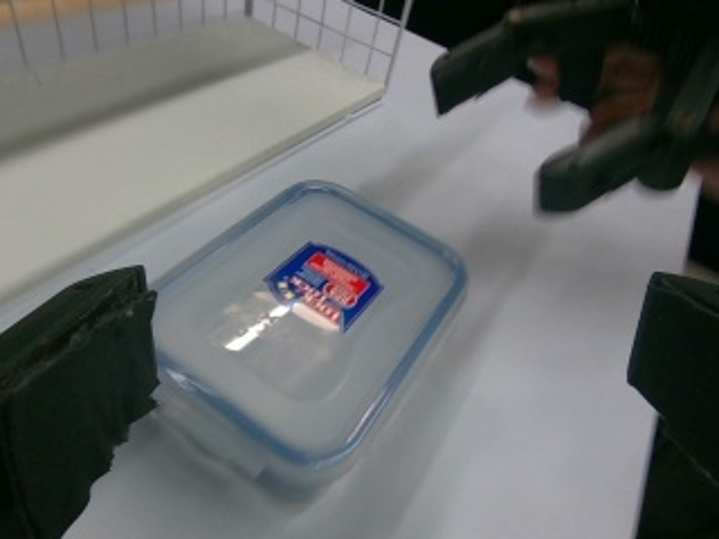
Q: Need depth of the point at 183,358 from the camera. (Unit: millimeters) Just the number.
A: 150
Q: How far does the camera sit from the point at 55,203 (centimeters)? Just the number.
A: 22.7
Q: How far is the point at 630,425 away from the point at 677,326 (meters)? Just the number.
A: 0.190
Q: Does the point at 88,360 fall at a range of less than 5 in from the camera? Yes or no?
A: Yes
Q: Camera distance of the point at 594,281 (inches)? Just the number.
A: 12.4
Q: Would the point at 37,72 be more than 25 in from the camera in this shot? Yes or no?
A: No
